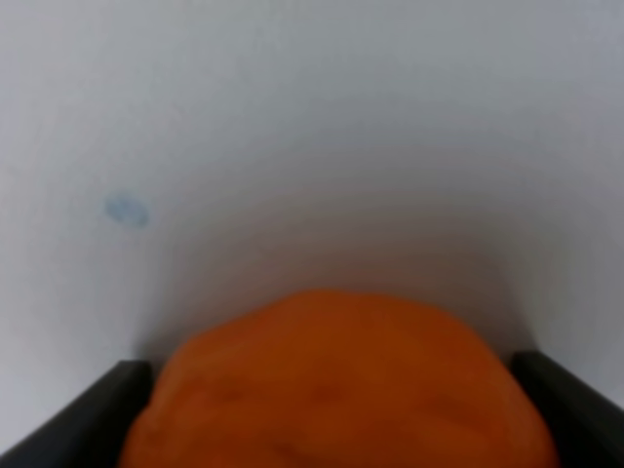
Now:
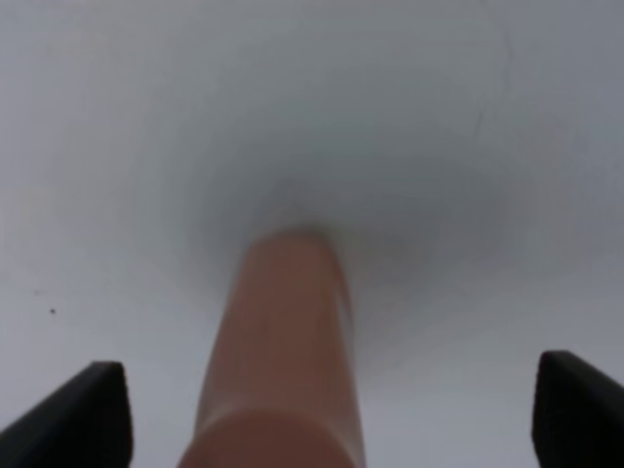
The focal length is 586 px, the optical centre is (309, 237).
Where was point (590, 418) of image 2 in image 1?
on the gripper
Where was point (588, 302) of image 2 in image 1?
out of view
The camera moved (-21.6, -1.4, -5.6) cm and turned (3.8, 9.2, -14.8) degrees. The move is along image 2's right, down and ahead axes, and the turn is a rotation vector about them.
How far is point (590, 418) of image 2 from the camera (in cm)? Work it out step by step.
Same point in image 1: it moves with the camera, so can't triangulate
Depth ≈ 10.5 cm
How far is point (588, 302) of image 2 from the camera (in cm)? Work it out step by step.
Same point in image 1: out of view, so can't triangulate
Depth ≈ 16.6 cm
